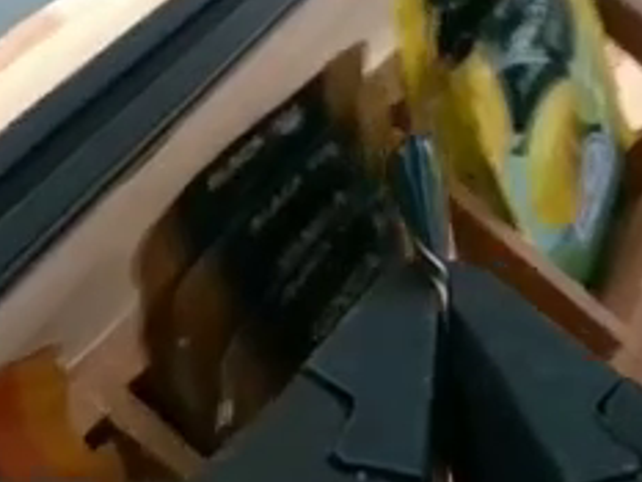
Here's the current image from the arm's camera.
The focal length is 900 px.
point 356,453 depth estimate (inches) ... 2.5
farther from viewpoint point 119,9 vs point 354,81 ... point 119,9
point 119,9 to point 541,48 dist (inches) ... 4.2
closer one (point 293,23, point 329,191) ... point 329,191
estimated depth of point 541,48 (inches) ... 7.0
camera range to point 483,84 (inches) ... 6.3
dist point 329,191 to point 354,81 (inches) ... 0.9
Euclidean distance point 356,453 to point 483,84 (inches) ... 4.3
